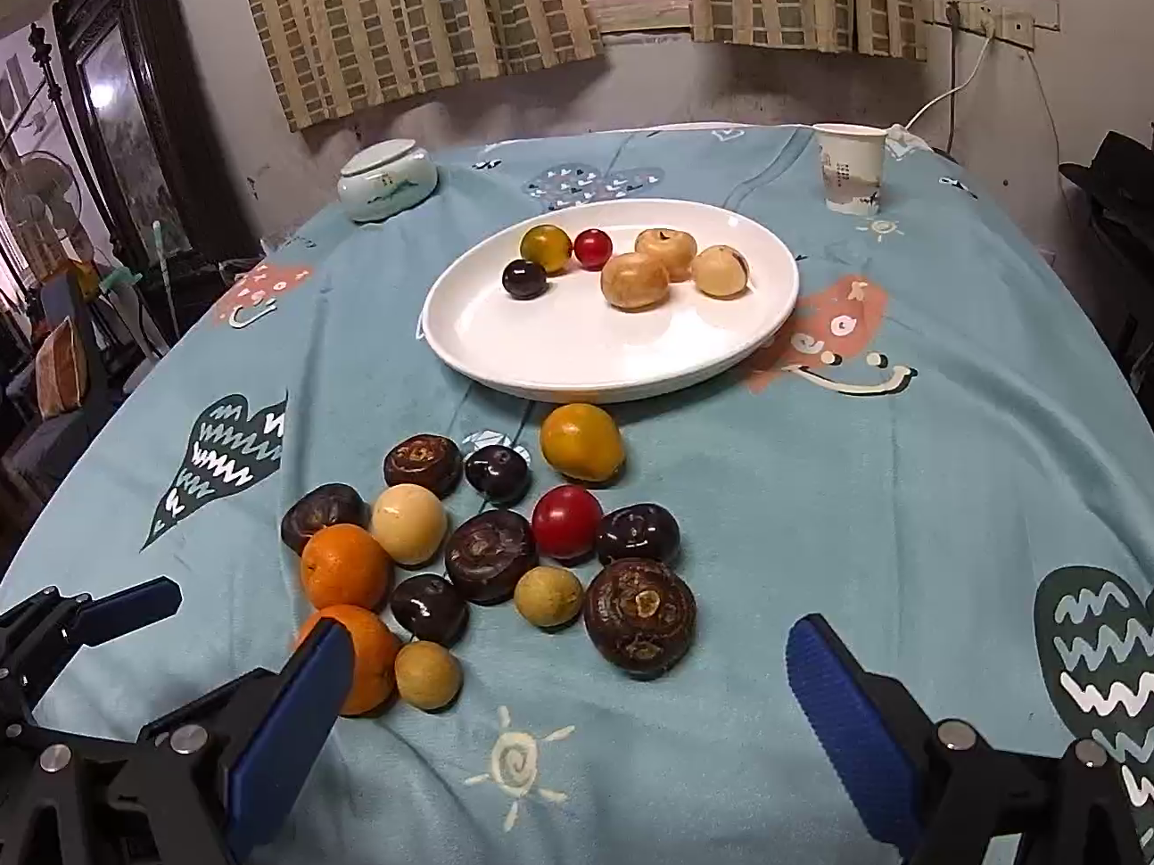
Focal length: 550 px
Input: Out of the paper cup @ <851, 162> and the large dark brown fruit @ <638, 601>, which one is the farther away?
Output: the paper cup
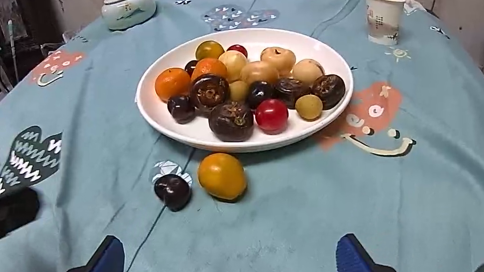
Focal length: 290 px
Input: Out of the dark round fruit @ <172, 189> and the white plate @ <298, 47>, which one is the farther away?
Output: the white plate
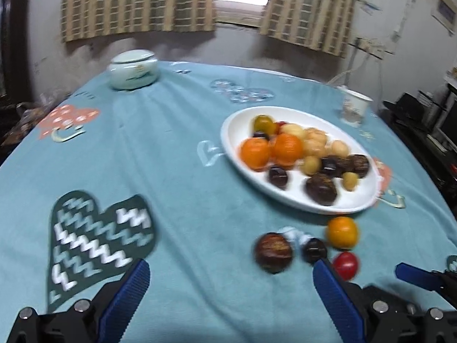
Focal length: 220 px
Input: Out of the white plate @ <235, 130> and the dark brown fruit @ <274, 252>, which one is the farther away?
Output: the white plate
